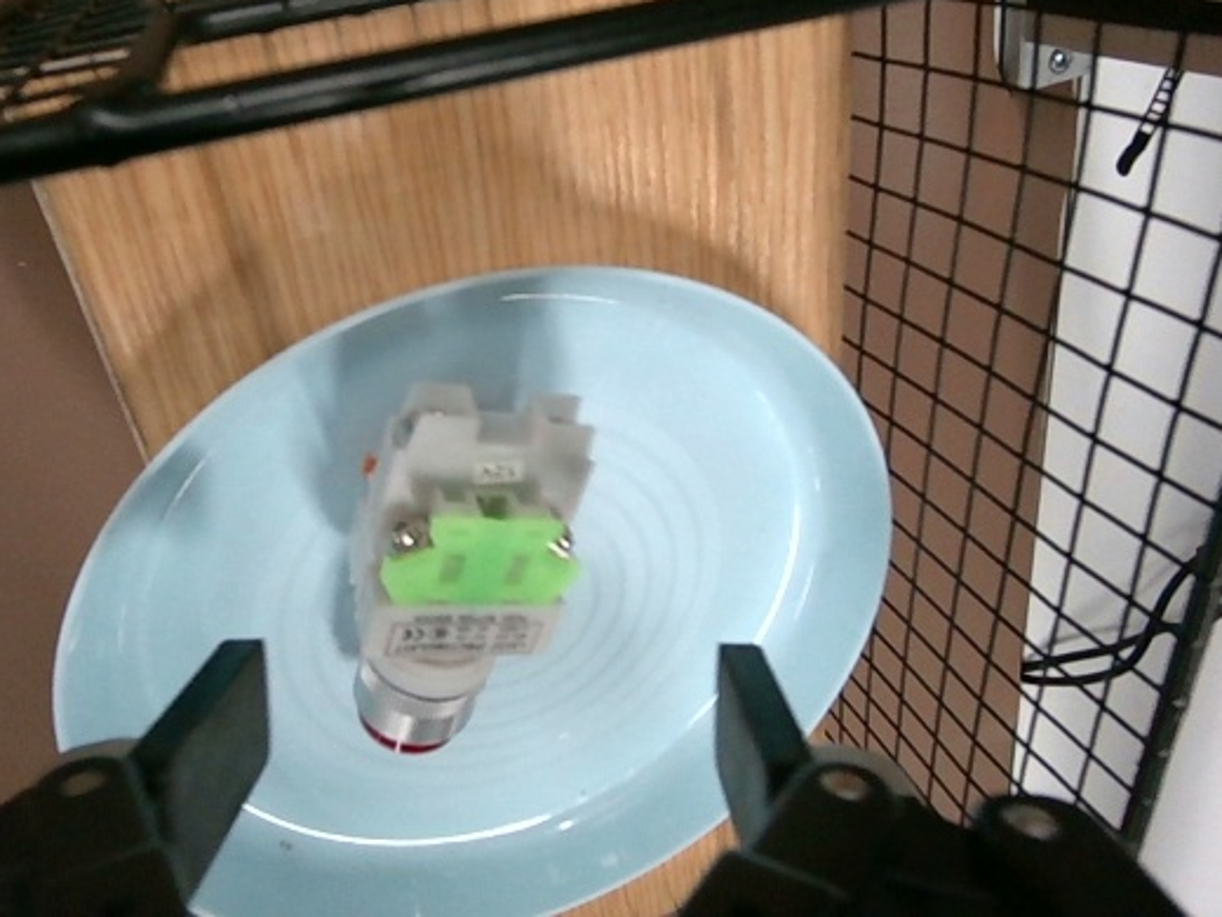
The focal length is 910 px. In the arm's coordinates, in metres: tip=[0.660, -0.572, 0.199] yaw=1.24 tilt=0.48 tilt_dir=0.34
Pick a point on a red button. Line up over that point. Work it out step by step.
Red button: at (473, 553)
Where the gripper would land: (470, 649)
Error right in the image ~ 0.001 m
Error up in the image ~ 0.024 m
Image right, in the arm's axes = (cos(yaw), sin(yaw)) = (cos(1.24), sin(1.24)) = (0.325, 0.946)
Image up, in the arm's axes = (-sin(yaw), cos(yaw)) = (-0.946, 0.325)
Move = error right * image right + error up * image up = 0.001 * (0.325, 0.946) + 0.024 * (-0.946, 0.325) = (-0.022, 0.009) m
New position = tip + move = (0.660, -0.572) + (-0.022, 0.009) = (0.638, -0.563) m
Length of the move = sqrt((-0.022)**2 + 0.009**2) = 0.024 m
Lined up already (within 0.02 m)? 0.024 >= 0.02, so no
